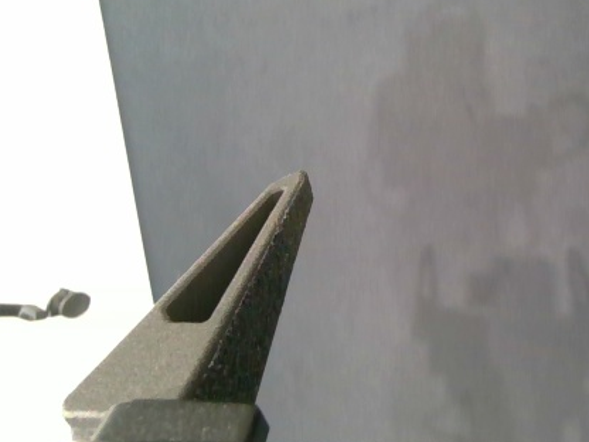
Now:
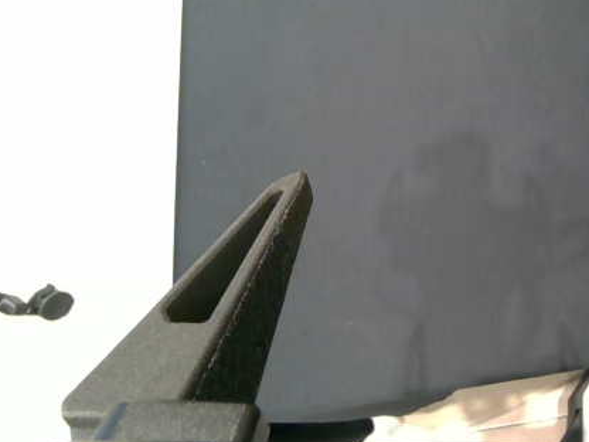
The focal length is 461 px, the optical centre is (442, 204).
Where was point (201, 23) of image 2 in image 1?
[140, 98]
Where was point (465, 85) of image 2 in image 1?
[456, 166]
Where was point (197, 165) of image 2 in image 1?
[169, 280]
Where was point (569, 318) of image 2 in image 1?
[588, 436]
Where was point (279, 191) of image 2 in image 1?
on the gripper
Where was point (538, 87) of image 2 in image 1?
[542, 164]
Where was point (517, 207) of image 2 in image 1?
[526, 315]
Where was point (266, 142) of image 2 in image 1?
hidden
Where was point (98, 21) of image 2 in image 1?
[19, 101]
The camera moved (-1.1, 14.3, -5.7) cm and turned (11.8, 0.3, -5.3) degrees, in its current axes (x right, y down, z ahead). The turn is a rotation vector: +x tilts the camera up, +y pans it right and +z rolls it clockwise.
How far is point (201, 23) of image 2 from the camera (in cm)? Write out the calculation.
Same point in image 1: (140, 98)
Lens distortion: small
Without the rotation = (140, 98) rotated by (-11.8, -0.3, 5.3) degrees = (152, 168)
Shift in y = 168 - 23 = 145 px
Pixels from centre = 168 - 204 = -36 px
Depth = (focal length * move down - pixels from centre * move ahead) / shift = (461 * 14.3 - (-36) * (-5.7)) / 145 = (6592.3 - 205.2) / 145 = 6387.1 / 145 = 44.0 cm
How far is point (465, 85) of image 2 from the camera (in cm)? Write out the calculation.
Same point in image 1: (456, 166)
Lens distortion: small
Without the rotation = (456, 166) rotated by (-11.8, -0.3, 5.3) degrees = (453, 263)
Shift in y = 263 - 85 = 178 px
Pixels from centre = 263 - 204 = 59 px
Depth = (focal length * move down - pixels from centre * move ahead) / shift = (461 * 14.3 - 59 * (-5.7)) / 178 = (6592.3 - (-336.3)) / 178 = 6928.6 / 178 = 38.9 cm
